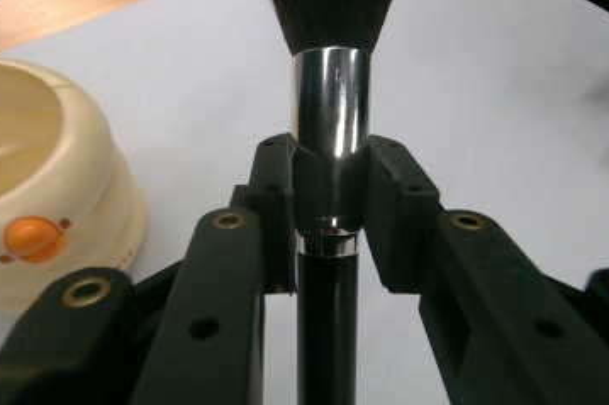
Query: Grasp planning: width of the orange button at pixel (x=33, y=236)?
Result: About 1.8 cm.
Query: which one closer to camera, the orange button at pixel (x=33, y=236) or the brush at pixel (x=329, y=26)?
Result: That's the brush.
